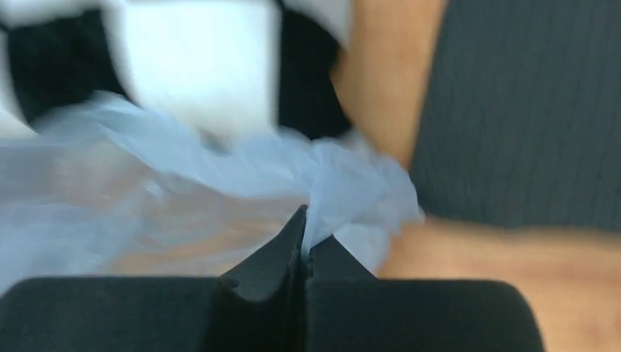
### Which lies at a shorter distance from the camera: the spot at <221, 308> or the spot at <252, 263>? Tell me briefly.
That would be the spot at <221, 308>.

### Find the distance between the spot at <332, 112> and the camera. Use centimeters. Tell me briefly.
Looks like 43.5 cm.

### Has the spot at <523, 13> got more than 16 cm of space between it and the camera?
Yes.

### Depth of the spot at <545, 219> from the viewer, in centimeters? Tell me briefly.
About 38.0 cm from the camera.

